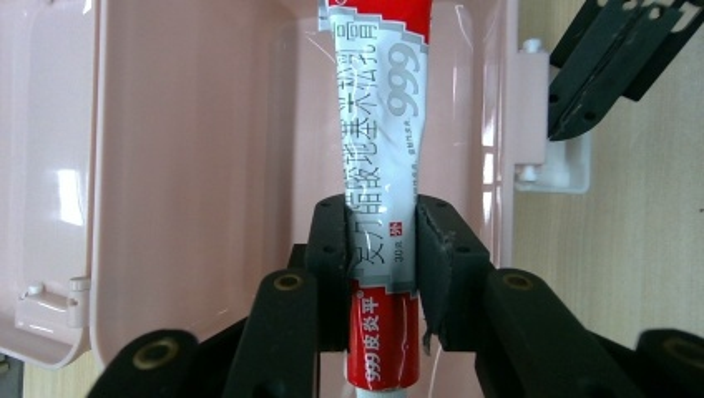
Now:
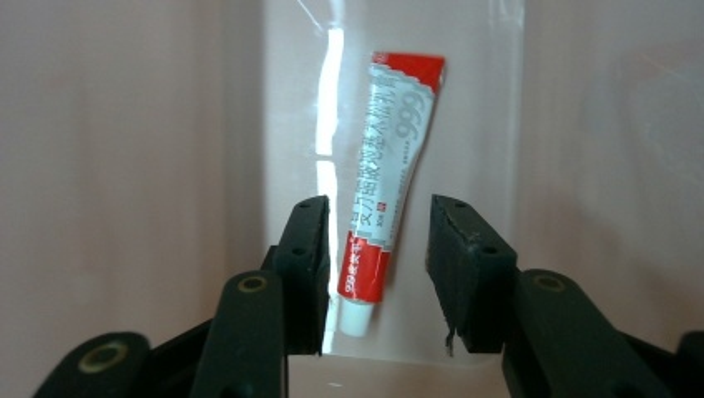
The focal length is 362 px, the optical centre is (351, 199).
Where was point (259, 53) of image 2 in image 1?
[291, 92]
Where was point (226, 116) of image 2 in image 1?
[267, 137]
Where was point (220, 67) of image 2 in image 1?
[263, 102]
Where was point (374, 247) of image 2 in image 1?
moved
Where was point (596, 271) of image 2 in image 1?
[536, 248]
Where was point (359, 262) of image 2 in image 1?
moved
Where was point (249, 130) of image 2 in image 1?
[283, 146]
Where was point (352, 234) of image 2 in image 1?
moved
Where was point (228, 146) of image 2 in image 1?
[267, 158]
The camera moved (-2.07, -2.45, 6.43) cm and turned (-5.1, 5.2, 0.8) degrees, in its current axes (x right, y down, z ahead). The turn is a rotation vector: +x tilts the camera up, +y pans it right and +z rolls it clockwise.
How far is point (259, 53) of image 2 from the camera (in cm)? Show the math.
Match in image 1: (291, 92)
Lens distortion: small
With the camera's turn undone = (291, 92) rotated by (5.1, -5.2, -0.8) degrees = (252, 54)
Parallax in x = 252 − 259 = -7 px, too small to triangulate
Depth ≈ 18.6 cm
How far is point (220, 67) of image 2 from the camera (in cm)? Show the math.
Match in image 1: (263, 102)
Lens distortion: small
With the camera's turn undone = (263, 102) rotated by (5.1, -5.2, -0.8) degrees = (222, 65)
Parallax in x = 222 − 220 = 2 px, too small to triangulate
Depth ≈ 19.0 cm
